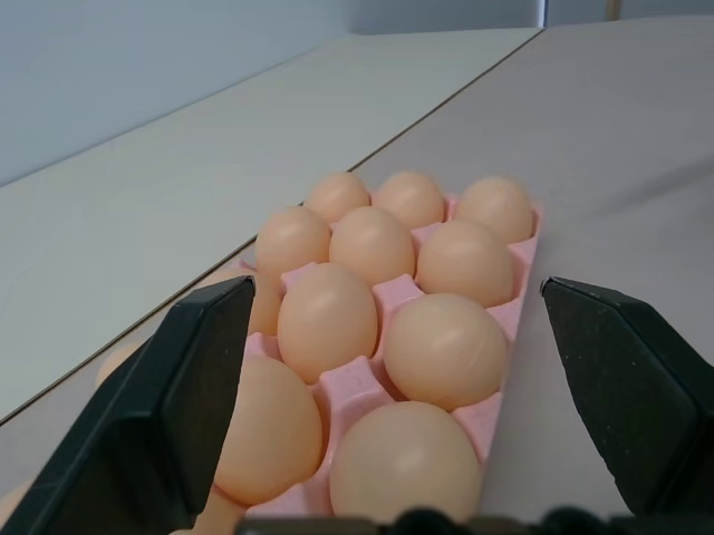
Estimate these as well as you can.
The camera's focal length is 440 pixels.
how far away is the point at column 666, row 472 from the carton at column 509, row 323
Answer in a sentence.
=> The estimated distance from the point at column 666, row 472 to the carton at column 509, row 323 is 91 millimeters.
how far away is the point at column 334, row 233 from the point at column 367, row 515
Answer in a sentence.
=> The estimated distance from the point at column 334, row 233 to the point at column 367, row 515 is 123 millimeters.
how far away is the point at column 224, row 334 from the point at column 147, row 512
Answer in a sentence.
=> The estimated distance from the point at column 224, row 334 to the point at column 147, row 512 is 30 millimeters.
